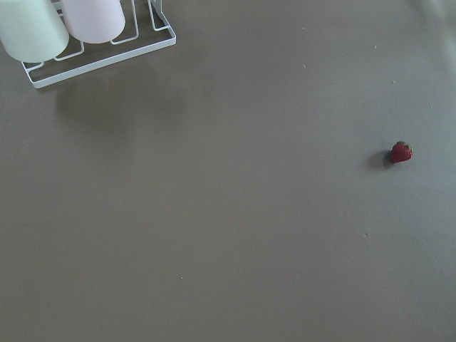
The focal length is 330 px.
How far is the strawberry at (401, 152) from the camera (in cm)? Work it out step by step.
Real span ≈ 3.2 cm
Edge pixels: (401, 141), (401, 161)
Span in pixels = 161 - 141 = 20 px
Distance = focal length * real span / span in pixels = 330 * 3.2 / 20 = 52.8 cm
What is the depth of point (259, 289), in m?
0.445
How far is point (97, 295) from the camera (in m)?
0.408
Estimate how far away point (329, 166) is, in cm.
52.9
